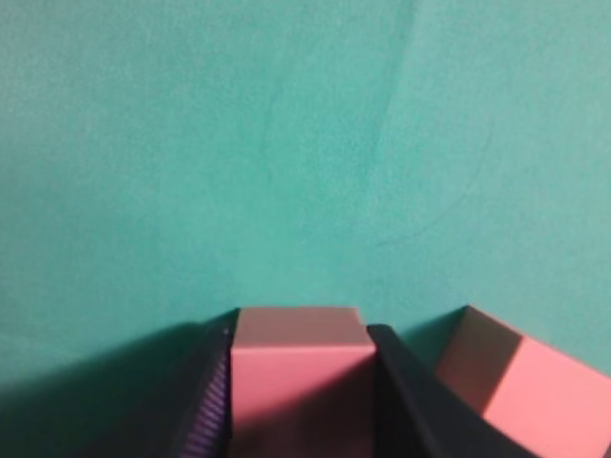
The held cube at x=301, y=374 or point x=232, y=322: which one is farther away from the camera? point x=232, y=322
From where this photo was taken, how far away is point x=449, y=249? 13.7 cm
I'd like the distance from the camera to point x=27, y=456. 13.4 cm
Estimate how far from the lens point x=196, y=182 is. 13.0 cm
What is the depth value of point x=293, y=430? 10.6 cm
Could you work out the distance between the held cube at x=301, y=374 and point x=196, y=182? 5.7 cm
What's the camera depth reading for point x=447, y=294? 13.8 cm
